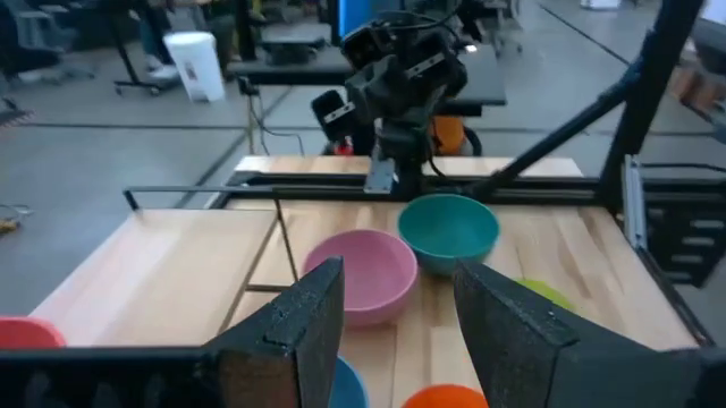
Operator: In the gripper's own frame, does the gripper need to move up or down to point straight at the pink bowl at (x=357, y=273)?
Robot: The gripper should go down.
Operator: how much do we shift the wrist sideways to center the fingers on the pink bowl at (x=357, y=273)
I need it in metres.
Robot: It comes to 0.024 metres left.
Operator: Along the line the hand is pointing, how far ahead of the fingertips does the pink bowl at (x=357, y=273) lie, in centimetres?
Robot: That'd be 37.7 centimetres.
